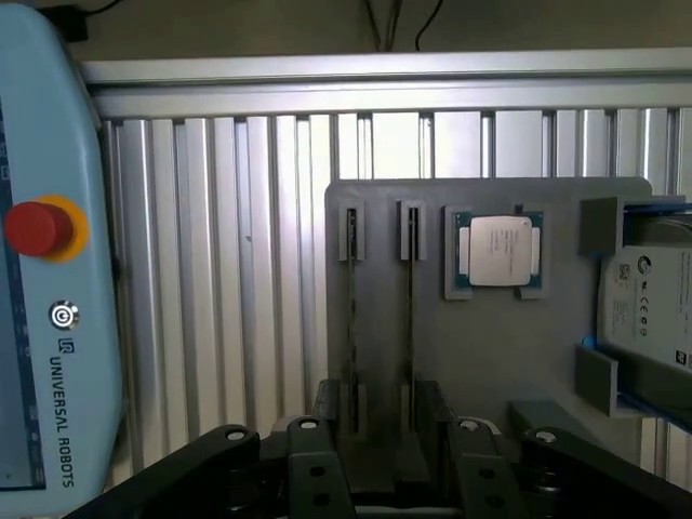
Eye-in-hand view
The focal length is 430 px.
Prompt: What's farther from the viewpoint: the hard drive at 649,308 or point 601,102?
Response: Point 601,102

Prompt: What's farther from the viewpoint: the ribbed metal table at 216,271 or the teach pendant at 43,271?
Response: The ribbed metal table

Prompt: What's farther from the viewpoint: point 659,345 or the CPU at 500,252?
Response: The CPU at 500,252

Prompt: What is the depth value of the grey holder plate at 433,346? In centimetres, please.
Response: Around 27.4 centimetres

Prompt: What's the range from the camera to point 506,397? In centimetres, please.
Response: Around 27.6 centimetres

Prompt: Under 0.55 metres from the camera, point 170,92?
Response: Yep

